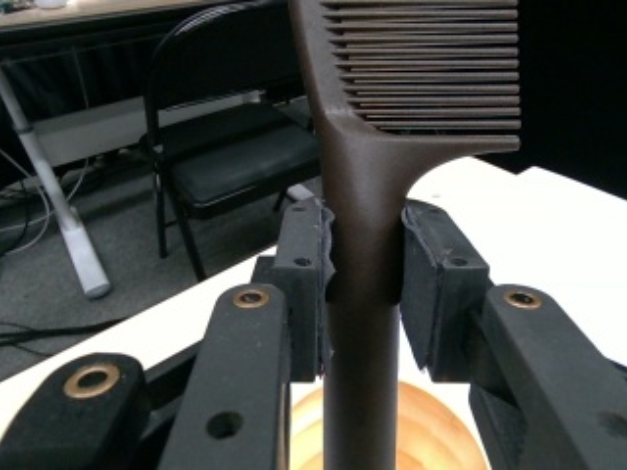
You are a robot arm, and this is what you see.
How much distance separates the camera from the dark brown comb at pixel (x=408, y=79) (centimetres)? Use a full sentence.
The depth of the dark brown comb at pixel (x=408, y=79) is 9.9cm.
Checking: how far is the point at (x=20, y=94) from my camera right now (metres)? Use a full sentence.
The point at (x=20, y=94) is at a depth of 1.523m.
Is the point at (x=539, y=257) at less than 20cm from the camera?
Nope.
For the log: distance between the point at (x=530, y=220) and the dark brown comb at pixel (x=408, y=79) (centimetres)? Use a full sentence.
The estimated distance from the dark brown comb at pixel (x=408, y=79) to the point at (x=530, y=220) is 37.0cm.
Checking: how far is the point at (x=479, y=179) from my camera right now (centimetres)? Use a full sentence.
The point at (x=479, y=179) has a depth from the camera of 47.7cm.
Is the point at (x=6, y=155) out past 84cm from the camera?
Yep.
